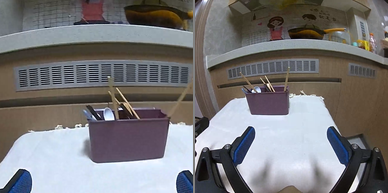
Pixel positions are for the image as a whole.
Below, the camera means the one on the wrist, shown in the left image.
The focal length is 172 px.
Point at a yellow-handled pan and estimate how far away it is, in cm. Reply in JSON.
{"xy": [155, 14], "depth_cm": 61.3}
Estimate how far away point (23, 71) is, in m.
0.486
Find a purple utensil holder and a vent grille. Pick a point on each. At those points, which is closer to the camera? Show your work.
Purple utensil holder: at (127, 139), depth ≈ 37.3 cm
Vent grille: at (102, 74), depth ≈ 50.6 cm
Comparison: 37.3 < 50.6
Answer: purple utensil holder
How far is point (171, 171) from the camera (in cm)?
34.6
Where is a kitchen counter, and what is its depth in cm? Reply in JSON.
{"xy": [102, 38], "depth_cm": 44.7}
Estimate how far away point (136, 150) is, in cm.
38.5
